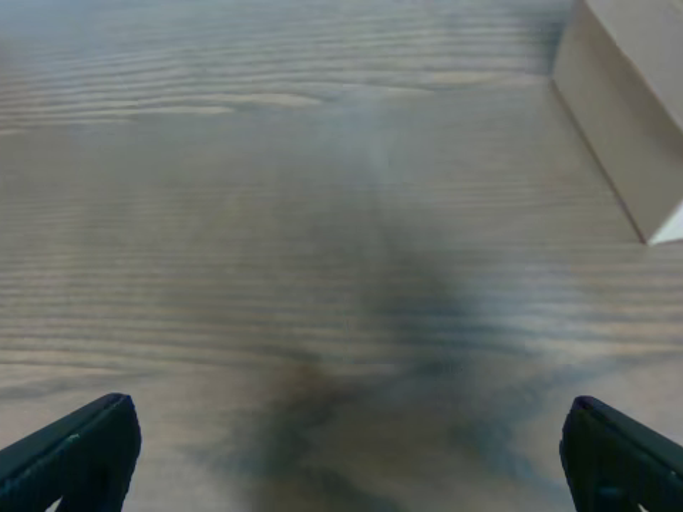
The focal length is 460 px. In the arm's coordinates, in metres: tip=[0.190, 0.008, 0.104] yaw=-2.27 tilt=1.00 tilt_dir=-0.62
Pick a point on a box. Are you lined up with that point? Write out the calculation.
Box: at (676, 68)
Where the gripper would land if lowered vertically: (373, 478)
Gap right in the image ≈ 0.129 m
Gap up in the image ≈ 0.142 m
Image right, in the arm's axes = (cos(yaw), sin(yaw)) = (cos(-2.27), sin(-2.27)) = (-0.644, -0.765)
Image up, in the arm's axes = (-sin(yaw), cos(yaw)) = (0.765, -0.644)
Move = gap right * image right + gap up * image up = 0.129 * (-0.644, -0.765) + 0.142 * (0.765, -0.644) = (0.026, -0.190) m
New position = tip + move = (0.190, 0.008) + (0.026, -0.190) = (0.216, -0.182) m
Distance to move = sqrt(0.026^2 + (-0.190)^2) = 0.192 m
Lined up (within 0.02 m)? 0.192 >= 0.02, so no
